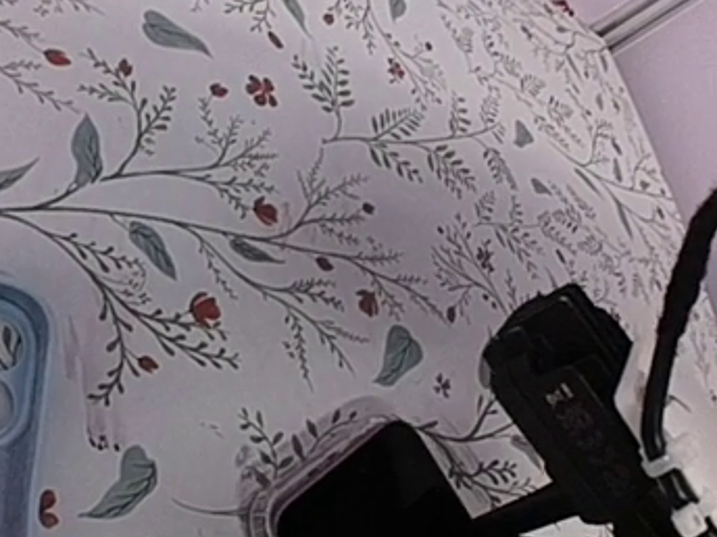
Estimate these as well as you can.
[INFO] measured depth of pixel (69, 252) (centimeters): 20
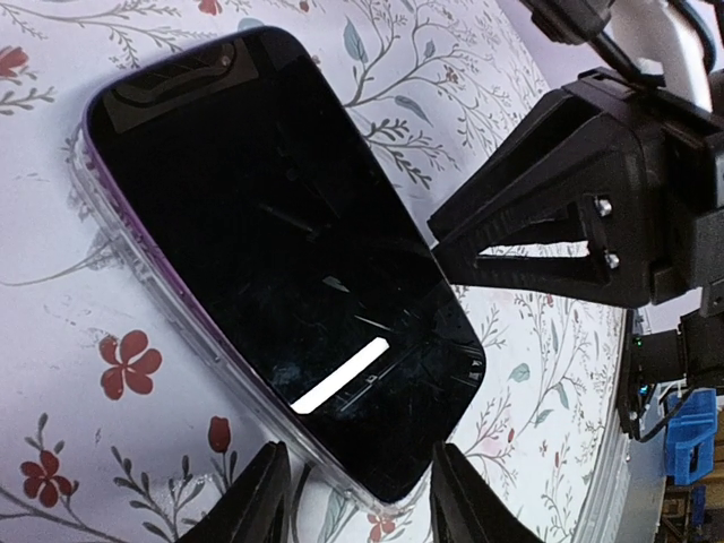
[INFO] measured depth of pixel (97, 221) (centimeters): 8
